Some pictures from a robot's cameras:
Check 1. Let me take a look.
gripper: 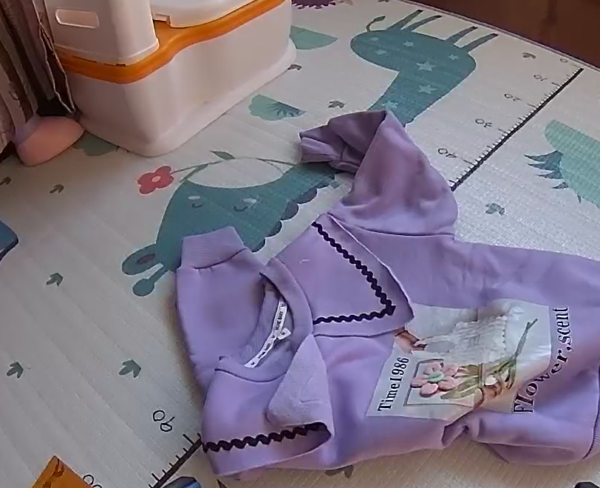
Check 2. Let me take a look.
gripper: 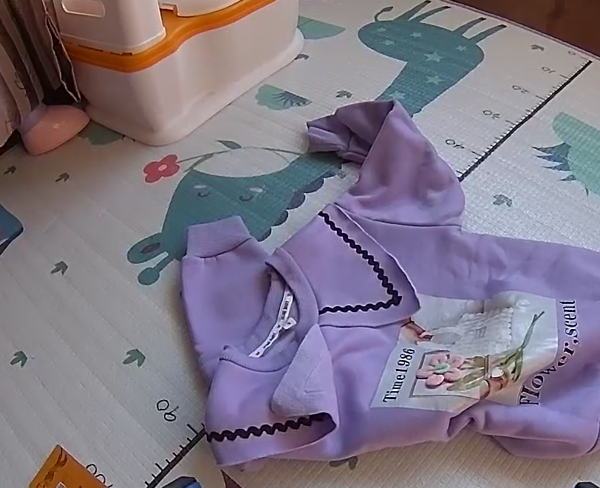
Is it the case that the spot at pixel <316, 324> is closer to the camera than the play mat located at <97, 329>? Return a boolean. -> true
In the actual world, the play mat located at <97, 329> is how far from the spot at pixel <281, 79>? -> ~52.1 cm
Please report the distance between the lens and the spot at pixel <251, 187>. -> ~73.0 cm
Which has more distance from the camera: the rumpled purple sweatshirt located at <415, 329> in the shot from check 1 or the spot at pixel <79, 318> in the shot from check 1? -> the spot at pixel <79, 318> in the shot from check 1
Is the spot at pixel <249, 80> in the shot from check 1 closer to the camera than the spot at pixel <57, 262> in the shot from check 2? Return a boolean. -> false
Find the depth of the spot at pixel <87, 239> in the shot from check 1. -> ~72.6 cm
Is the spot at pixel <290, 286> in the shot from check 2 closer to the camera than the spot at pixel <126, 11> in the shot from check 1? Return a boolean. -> true
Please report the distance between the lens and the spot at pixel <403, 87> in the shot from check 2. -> ~85.7 cm
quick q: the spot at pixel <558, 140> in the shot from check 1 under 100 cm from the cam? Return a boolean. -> true
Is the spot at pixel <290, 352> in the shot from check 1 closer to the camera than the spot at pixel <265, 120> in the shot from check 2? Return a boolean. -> true
